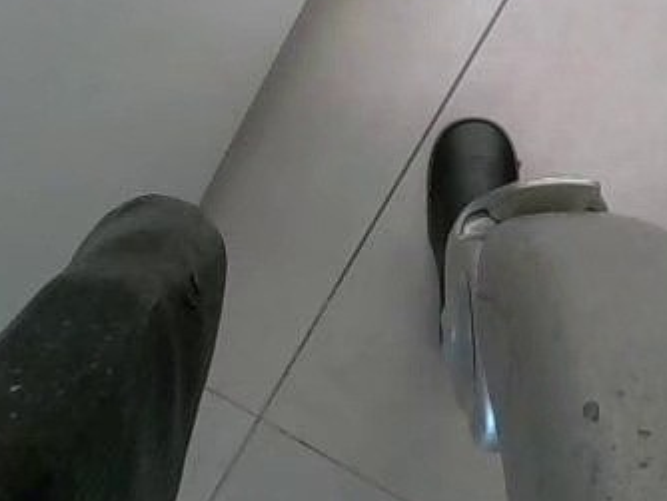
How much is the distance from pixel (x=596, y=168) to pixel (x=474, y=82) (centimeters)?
The distance separating pixel (x=596, y=168) and pixel (x=474, y=82) is roughly 11.3 cm.
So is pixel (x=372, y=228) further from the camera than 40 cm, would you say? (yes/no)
yes
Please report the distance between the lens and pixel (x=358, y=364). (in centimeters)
From the viewpoint of this photo, pixel (x=358, y=364) is 64.9 cm away.
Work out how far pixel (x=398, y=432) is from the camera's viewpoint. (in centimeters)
Measured from the camera, pixel (x=398, y=432) is 65.6 cm away.
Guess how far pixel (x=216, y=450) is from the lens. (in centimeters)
Pixel (x=216, y=450) lies at roughly 68.0 cm from the camera.
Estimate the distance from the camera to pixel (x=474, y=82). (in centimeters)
The photo places pixel (x=474, y=82) at a depth of 59.3 cm.
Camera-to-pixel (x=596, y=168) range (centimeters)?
The estimated depth of pixel (x=596, y=168) from the camera is 59.6 cm.
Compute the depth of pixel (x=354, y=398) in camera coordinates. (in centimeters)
The depth at pixel (x=354, y=398) is 65.5 cm.
